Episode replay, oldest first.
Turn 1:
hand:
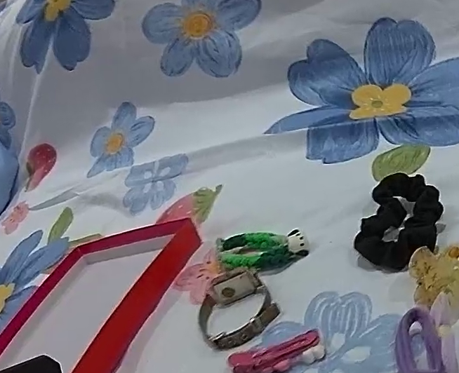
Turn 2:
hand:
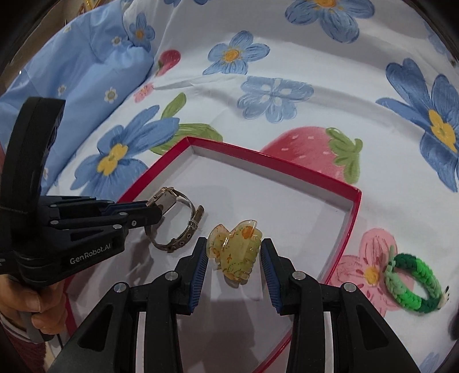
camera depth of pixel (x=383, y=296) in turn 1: 25.0 cm.
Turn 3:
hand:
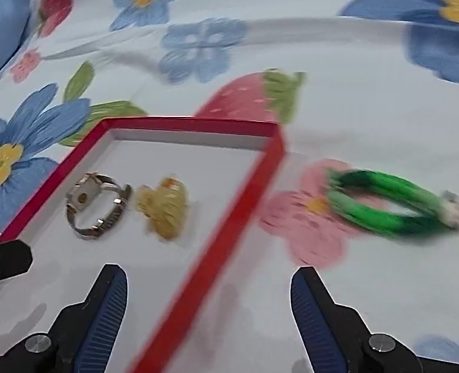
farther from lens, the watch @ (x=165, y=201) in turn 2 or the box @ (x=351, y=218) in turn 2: The watch.
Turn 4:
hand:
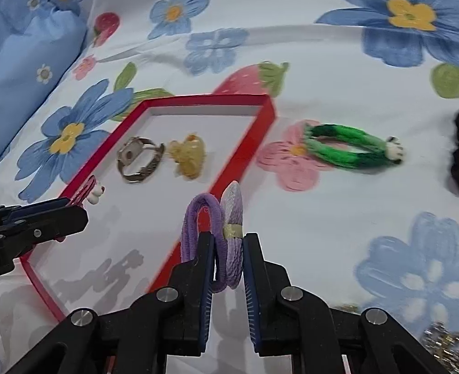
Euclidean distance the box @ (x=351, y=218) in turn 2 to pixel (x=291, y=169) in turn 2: 6.6 cm.
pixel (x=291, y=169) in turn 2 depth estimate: 14.5 cm.
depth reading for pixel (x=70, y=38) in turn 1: 70.3 cm.
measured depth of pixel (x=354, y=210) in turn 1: 34.1 cm.
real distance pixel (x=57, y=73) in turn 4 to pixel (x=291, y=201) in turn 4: 67.7 cm.
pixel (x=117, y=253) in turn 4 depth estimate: 25.0 cm.
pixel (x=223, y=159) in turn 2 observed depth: 19.8 cm.
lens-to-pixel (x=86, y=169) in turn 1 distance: 73.7 cm.
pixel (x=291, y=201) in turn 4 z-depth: 22.0 cm.
